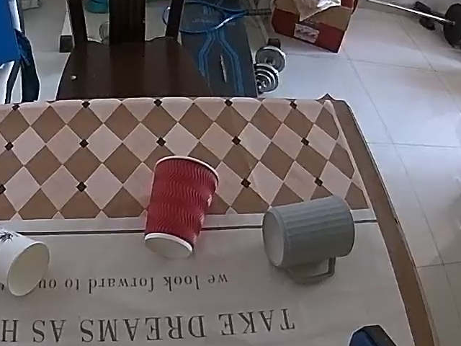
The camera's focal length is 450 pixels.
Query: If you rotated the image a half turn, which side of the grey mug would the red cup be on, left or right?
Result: right
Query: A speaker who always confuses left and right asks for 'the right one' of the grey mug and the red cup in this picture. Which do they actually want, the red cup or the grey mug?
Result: the red cup
